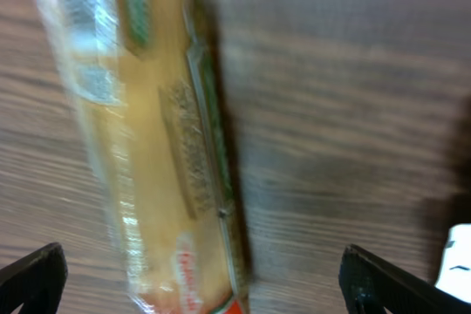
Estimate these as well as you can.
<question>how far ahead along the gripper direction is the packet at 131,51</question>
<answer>Around 4 cm to go.</answer>
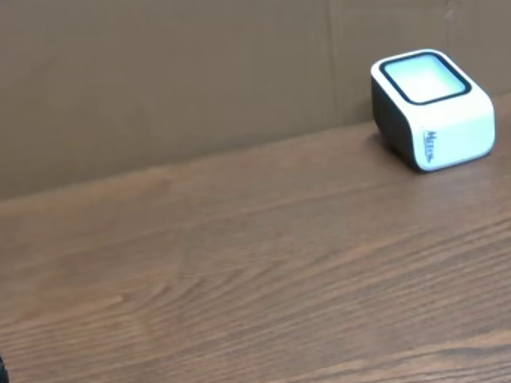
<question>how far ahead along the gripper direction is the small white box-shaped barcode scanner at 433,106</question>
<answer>Around 40 cm to go.</answer>
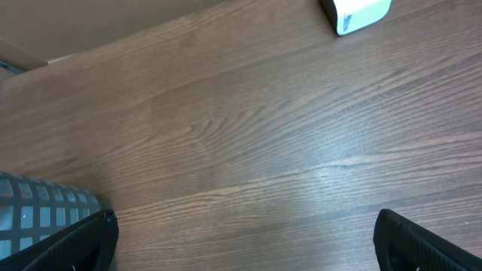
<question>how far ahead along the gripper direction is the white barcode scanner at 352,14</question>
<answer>Around 37 cm to go.</answer>
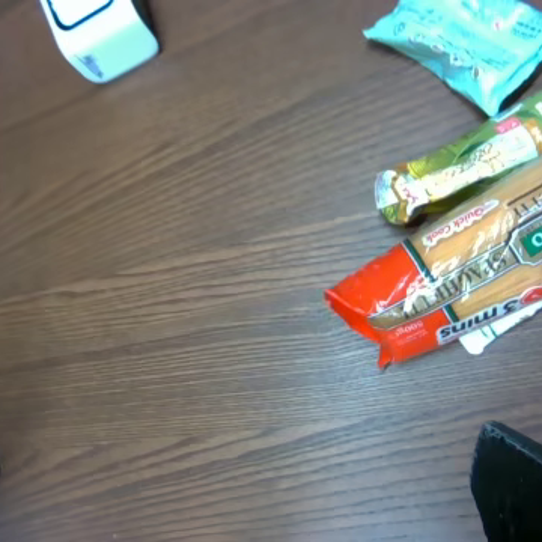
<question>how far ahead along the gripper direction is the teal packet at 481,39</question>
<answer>Around 34 cm to go.</answer>
